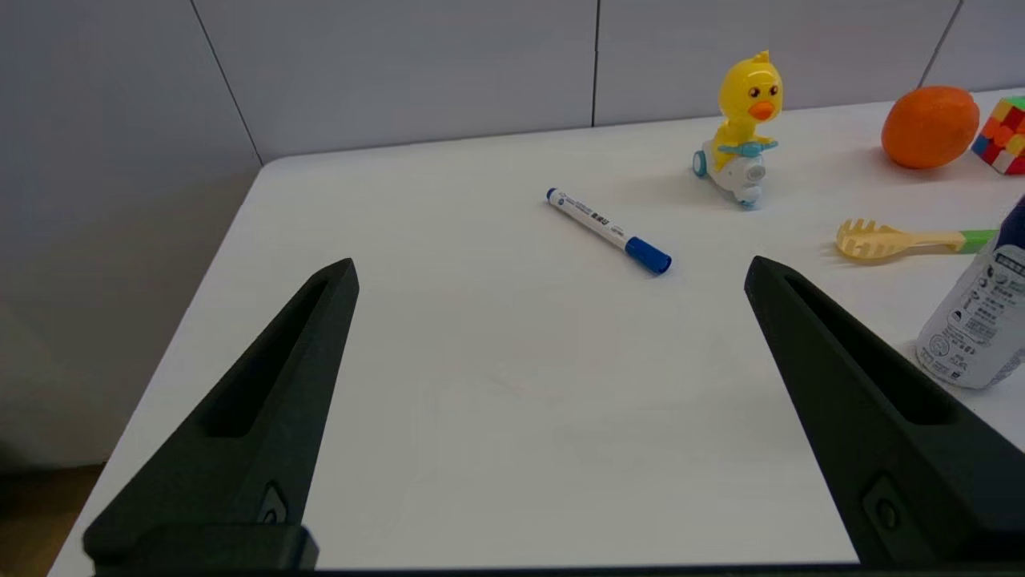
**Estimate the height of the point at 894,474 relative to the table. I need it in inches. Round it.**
8

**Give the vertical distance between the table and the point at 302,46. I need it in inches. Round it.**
5

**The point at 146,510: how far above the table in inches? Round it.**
9

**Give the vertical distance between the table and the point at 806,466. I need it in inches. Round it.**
0

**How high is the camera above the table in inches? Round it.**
11

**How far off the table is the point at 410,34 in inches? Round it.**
5

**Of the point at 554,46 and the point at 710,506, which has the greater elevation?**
point at 554,46

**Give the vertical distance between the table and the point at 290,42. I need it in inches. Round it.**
5

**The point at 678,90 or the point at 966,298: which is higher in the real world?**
point at 966,298

